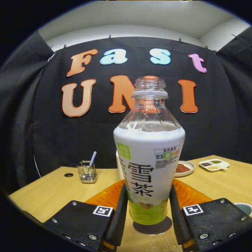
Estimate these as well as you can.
[request] Estimate how far from the lens the spot at <172, 176> is. (Unit: millimeters) Number only.
[reply] 88
[request] Could you tell me how far apart the orange coaster at pixel <191, 194> and the spot at <223, 130> really are in millimeters? Number only.
[reply] 1047
[request] Find how much deeper the spot at <223, 130> is than the orange coaster at pixel <191, 194> in this image. (Unit: millimeters) Number only.
[reply] 672
[request] Check whether the distance from the camera to the spot at <88, 148> exceeds 2000 mm. True or false?
[reply] False
